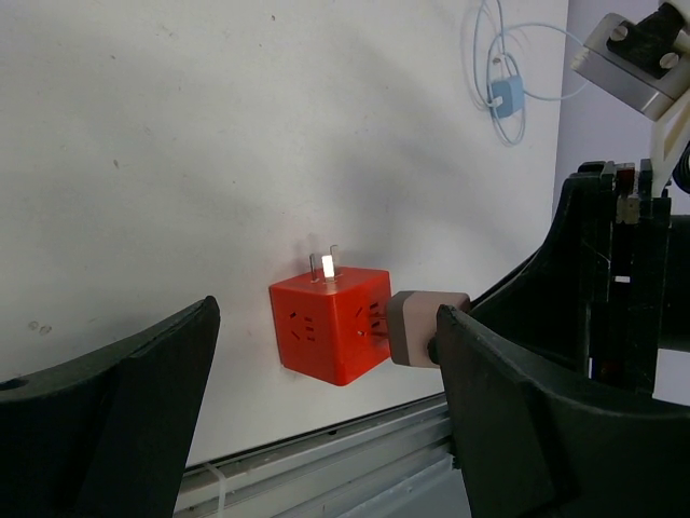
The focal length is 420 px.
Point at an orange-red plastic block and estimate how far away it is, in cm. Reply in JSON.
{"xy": [331, 331], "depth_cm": 24.7}
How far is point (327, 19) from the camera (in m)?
0.306
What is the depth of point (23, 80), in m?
0.179
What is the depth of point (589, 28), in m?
0.769
